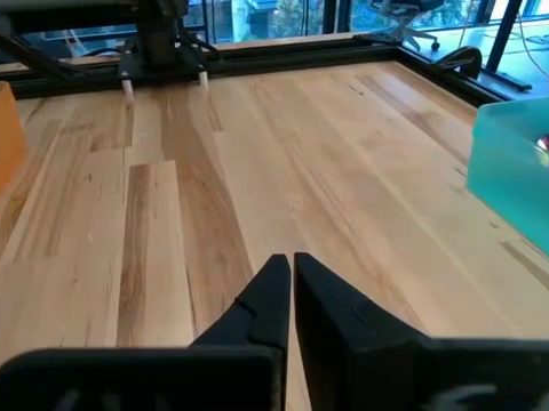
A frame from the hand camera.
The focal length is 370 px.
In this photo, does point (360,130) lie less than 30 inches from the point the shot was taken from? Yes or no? yes
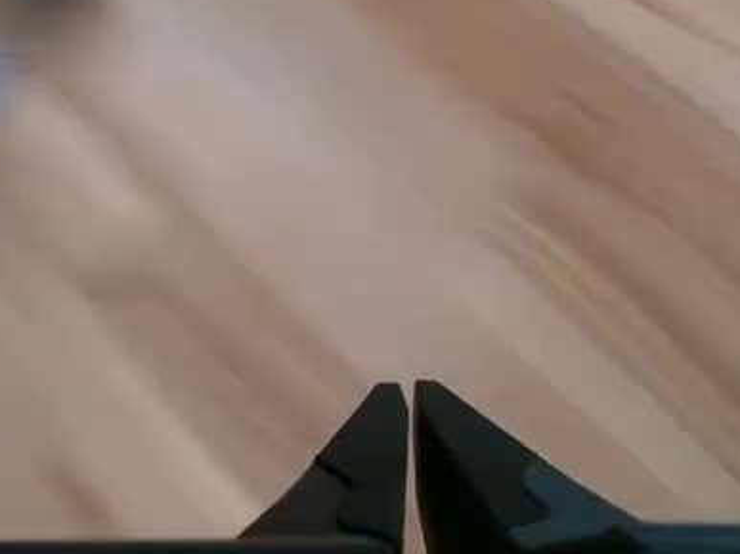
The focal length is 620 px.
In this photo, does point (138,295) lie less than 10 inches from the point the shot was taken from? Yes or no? yes
